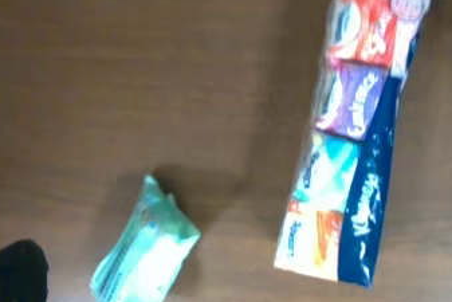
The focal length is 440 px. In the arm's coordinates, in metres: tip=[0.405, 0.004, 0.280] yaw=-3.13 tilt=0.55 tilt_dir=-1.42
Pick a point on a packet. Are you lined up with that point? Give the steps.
Packet: pixel (134, 275)
Going straight down, the gripper lands at: (313, 184)
Gap right in the picture ~ -0.137 m
Gap up in the picture ~ -0.074 m
Picture right, in the arm's axes = (cos(yaw), sin(yaw)) = (cos(-3.13), sin(-3.13)) = (-1.000, -0.012)
Picture up, in the arm's axes = (-sin(yaw), cos(yaw)) = (0.012, -1.000)
Move = gap right * picture right + gap up * picture up = -0.137 * (-1.000, -0.012) + (-0.074) * (0.012, -1.000) = (0.136, 0.076) m
New position = tip + move = (0.405, 0.004) + (0.136, 0.076) = (0.541, 0.080) m
Distance to move = sqrt(0.136**2 + 0.076**2) = 0.156 m
Lined up (within 0.02 m)? 0.156 >= 0.02, so no
